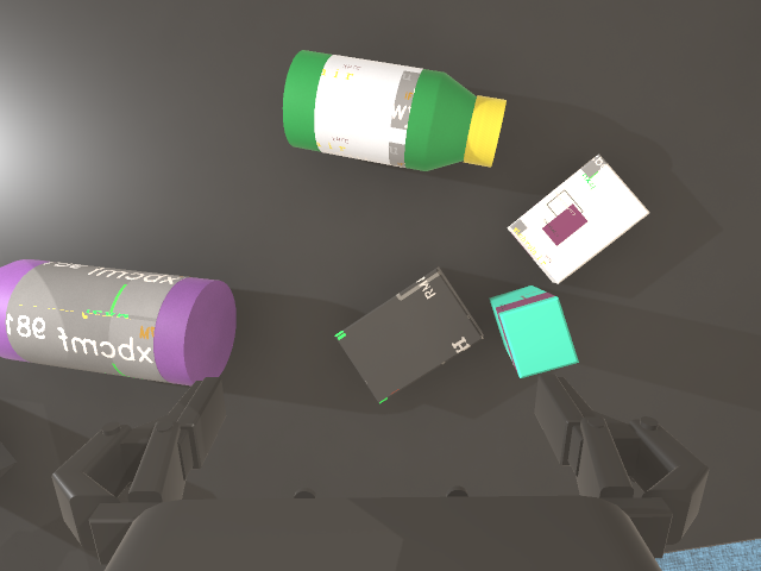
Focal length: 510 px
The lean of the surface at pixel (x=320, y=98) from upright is 83 degrees.
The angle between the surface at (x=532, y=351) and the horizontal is 0 degrees.
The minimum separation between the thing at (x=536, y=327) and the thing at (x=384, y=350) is 0.9 cm.
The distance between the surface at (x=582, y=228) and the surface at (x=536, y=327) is 7.2 cm.
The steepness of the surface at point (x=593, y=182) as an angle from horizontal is 0 degrees.
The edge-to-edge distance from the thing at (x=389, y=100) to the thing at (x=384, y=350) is 4.6 cm.
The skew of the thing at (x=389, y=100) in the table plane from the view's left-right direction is 12 degrees.
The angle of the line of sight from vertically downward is 10 degrees.
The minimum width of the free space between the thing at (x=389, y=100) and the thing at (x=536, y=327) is 6.0 cm.
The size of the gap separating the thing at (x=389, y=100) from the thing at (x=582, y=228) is 2.7 cm.
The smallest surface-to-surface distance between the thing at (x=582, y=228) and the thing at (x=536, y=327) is 0.9 cm.
